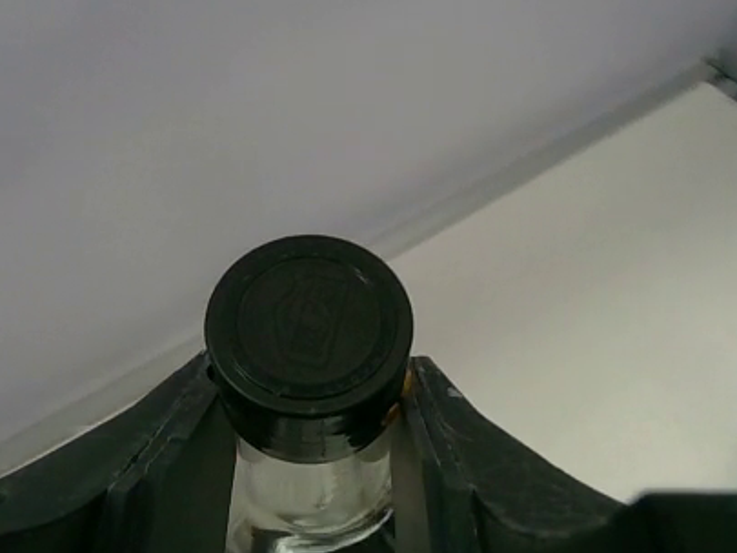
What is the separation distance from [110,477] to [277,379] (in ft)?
0.092

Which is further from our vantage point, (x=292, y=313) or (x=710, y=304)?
(x=710, y=304)

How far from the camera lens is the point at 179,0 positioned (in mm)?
371

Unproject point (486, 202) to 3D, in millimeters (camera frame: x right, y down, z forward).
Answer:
(102, -63, 621)

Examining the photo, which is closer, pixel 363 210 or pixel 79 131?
pixel 79 131

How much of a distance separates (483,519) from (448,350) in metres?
0.481

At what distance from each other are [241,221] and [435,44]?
185 millimetres

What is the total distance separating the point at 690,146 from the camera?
634mm

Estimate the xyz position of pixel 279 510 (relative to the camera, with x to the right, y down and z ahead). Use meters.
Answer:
(-0.018, 0.047, 0.141)

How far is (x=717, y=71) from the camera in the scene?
0.709 metres

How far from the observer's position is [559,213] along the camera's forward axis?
0.605 meters

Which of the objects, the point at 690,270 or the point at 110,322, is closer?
the point at 110,322

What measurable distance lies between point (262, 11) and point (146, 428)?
35.4cm

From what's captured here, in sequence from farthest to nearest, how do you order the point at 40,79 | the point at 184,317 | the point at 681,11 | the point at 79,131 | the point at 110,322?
the point at 681,11
the point at 184,317
the point at 110,322
the point at 79,131
the point at 40,79

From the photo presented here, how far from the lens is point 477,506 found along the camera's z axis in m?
0.071

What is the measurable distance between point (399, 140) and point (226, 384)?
467mm

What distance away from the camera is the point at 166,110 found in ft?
1.361

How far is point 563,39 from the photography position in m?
0.572

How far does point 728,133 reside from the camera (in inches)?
25.19

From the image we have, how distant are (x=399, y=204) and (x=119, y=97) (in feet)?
0.910

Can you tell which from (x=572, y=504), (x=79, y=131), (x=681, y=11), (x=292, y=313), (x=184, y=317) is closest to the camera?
(x=572, y=504)

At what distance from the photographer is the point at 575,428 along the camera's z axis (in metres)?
0.501

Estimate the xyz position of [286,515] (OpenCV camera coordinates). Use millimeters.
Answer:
(-17, 48, 143)
